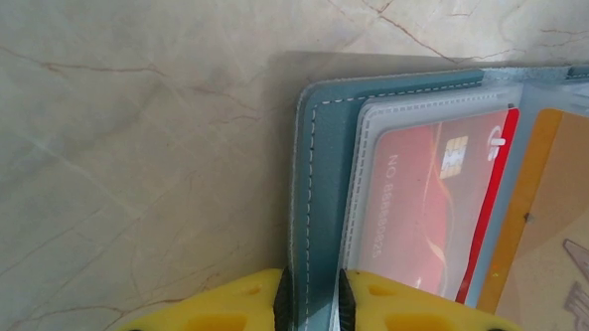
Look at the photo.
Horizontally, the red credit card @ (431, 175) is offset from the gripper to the right.
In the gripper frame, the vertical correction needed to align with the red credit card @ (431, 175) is 0.02 m up.
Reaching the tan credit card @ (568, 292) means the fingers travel 0.07 m right, 0.02 m down and 0.01 m forward.
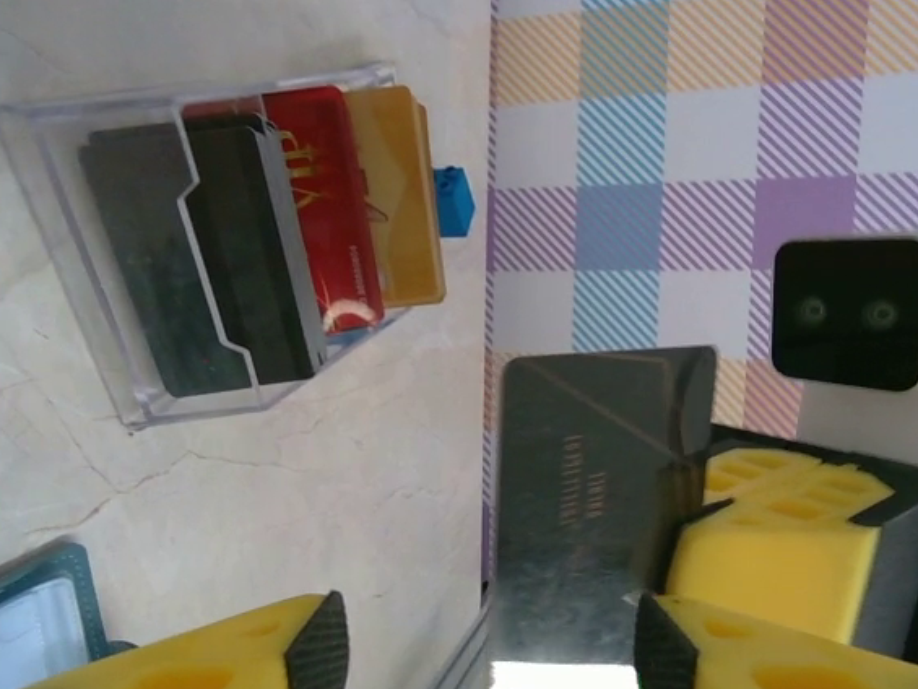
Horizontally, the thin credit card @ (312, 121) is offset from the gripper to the left.
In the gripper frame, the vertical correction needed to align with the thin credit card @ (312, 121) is 0.06 m up.
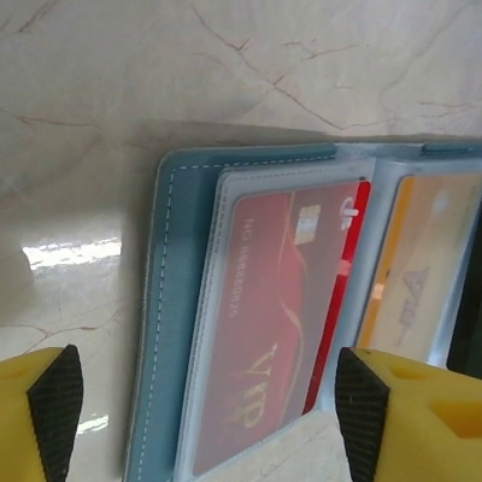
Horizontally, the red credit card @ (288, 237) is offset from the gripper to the right.
